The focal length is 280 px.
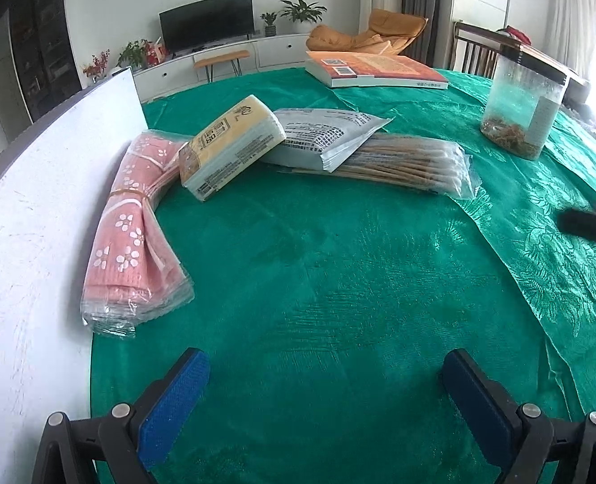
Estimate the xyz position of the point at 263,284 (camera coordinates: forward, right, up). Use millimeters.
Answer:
(137, -17, -21)

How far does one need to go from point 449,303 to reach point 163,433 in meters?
0.135

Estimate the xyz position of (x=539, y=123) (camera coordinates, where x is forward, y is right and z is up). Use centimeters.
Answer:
(18.4, 24.2, 13.5)

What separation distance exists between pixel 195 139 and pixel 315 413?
195 millimetres

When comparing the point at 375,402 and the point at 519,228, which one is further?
the point at 519,228

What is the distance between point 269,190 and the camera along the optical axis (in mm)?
188

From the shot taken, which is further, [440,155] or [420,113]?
[420,113]

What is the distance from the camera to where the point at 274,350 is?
0.371ft

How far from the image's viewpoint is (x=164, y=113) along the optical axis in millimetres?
354

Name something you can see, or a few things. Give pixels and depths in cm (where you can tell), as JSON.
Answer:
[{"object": "clear plastic jar", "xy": [522, 103]}, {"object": "grey printed pouch", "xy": [330, 136], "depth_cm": 17.7}, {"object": "pink flowered cloth pack", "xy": [130, 233], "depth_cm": 13.3}, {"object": "yellow tissue pack", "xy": [231, 145], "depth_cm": 16.7}, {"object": "white board", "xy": [30, 233]}, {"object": "green tablecloth", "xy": [321, 277], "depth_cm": 13.7}]

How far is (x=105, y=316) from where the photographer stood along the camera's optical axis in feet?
0.347

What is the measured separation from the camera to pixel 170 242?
0.535ft

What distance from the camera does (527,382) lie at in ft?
0.276

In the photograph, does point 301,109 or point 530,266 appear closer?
point 530,266

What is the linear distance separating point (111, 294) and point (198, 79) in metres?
2.728

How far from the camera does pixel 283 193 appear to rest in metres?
0.184

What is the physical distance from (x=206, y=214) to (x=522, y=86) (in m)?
0.313

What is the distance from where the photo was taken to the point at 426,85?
1.159 ft
